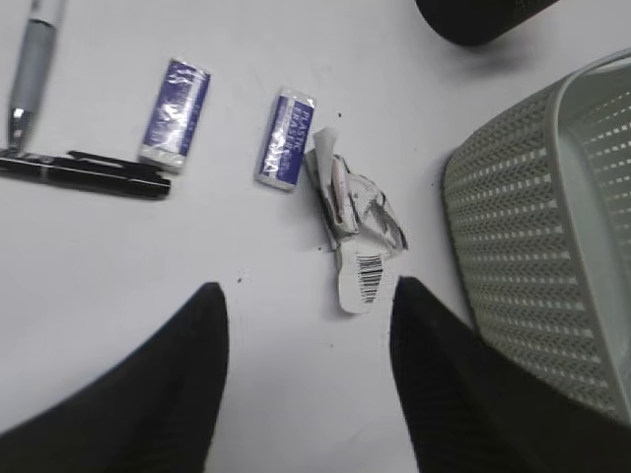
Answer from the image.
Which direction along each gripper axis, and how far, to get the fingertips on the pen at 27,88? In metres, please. You'd move 0.117 meters left, 0.038 meters up and 0.112 meters forward.
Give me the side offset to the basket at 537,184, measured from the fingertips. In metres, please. 0.098 meters right or so.
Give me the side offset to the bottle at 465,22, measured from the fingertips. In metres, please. 0.094 meters right or so.
